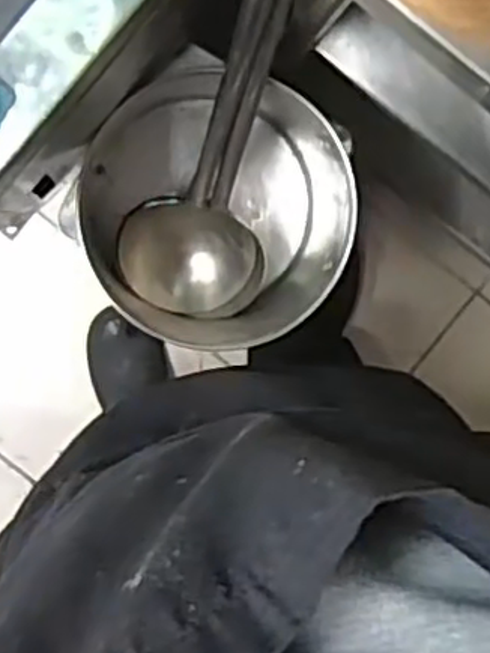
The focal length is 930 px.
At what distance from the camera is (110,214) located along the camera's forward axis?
0.947 m

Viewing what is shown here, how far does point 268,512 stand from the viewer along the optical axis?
0.286m

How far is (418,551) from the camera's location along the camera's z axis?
0.318 meters

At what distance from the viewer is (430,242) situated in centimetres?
135.1

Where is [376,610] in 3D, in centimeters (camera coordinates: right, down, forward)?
(4.0, 8.5, 29.6)

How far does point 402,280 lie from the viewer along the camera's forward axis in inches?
53.23

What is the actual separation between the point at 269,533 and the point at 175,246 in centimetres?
66.4

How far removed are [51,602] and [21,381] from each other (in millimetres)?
1092

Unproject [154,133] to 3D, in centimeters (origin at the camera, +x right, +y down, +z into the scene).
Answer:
(-9.2, -19.6, 92.9)

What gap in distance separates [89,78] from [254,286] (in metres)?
0.379

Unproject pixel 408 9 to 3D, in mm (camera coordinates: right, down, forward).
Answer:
(78, -151, 438)

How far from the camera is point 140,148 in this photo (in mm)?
928

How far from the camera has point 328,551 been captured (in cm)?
26.1

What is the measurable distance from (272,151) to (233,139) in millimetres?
173

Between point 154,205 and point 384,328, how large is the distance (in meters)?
0.556

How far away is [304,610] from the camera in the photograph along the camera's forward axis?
264 millimetres

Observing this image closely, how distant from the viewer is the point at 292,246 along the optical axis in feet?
3.142

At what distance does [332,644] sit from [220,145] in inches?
21.94
